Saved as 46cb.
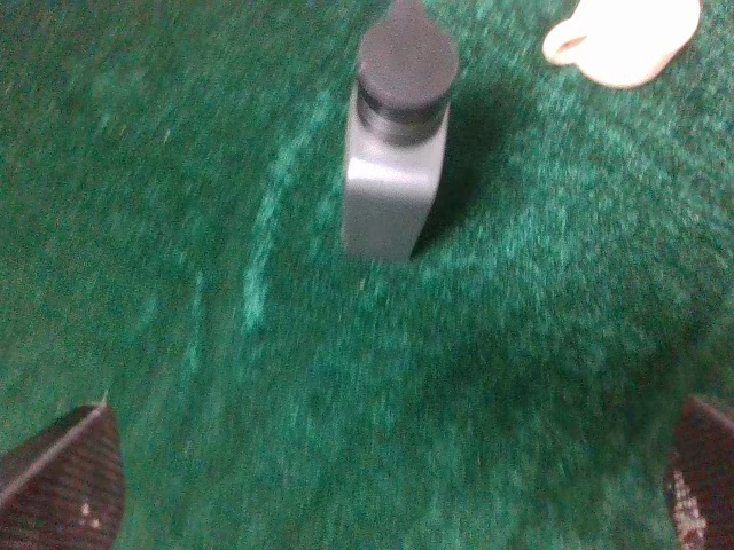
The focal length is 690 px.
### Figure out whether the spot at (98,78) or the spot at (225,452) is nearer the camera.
The spot at (225,452).

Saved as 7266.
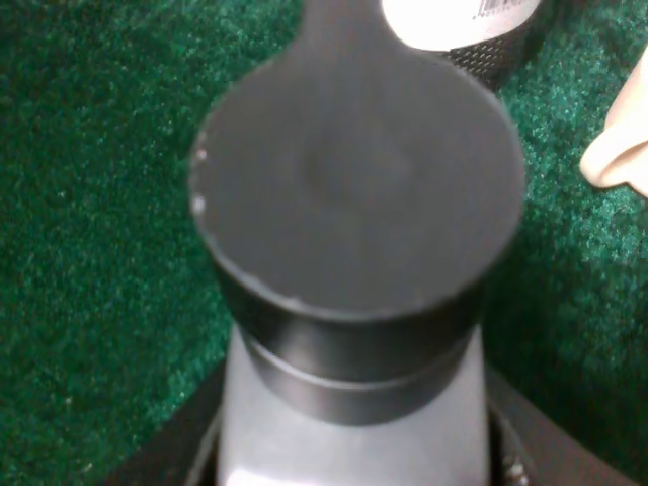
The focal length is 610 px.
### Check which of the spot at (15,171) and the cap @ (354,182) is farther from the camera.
The spot at (15,171).

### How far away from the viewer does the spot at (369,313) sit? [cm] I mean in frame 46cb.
Approximately 29.0 centimetres.

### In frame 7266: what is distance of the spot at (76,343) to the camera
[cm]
Approximately 19.5 centimetres.

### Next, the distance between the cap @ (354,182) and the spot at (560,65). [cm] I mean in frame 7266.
Approximately 21.0 centimetres.

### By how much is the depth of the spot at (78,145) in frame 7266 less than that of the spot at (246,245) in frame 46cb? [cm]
6.7 centimetres.

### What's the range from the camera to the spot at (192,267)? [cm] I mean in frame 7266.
Approximately 20.8 centimetres.

